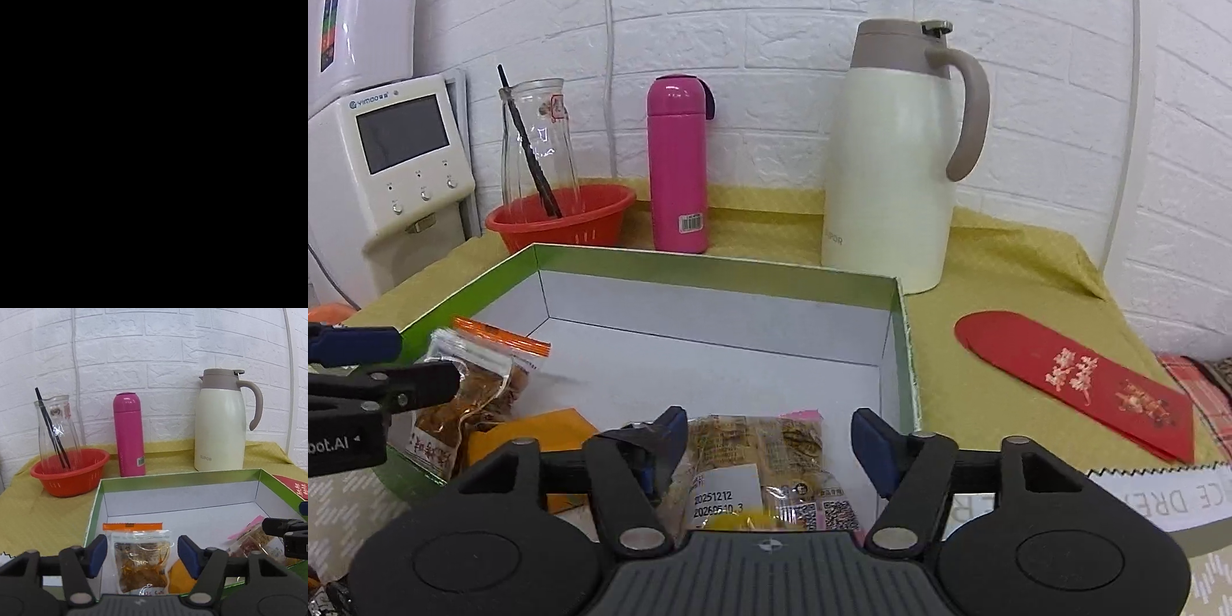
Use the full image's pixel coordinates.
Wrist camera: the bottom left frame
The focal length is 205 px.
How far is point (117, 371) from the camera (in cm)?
45.2
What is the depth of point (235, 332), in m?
0.407
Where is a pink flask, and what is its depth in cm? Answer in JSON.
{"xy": [130, 433], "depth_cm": 44.2}
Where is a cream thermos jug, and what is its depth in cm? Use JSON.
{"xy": [220, 428], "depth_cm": 42.1}
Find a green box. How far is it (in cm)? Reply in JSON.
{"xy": [98, 499], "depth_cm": 26.6}
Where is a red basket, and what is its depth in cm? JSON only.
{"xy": [70, 474], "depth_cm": 36.2}
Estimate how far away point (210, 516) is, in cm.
31.7
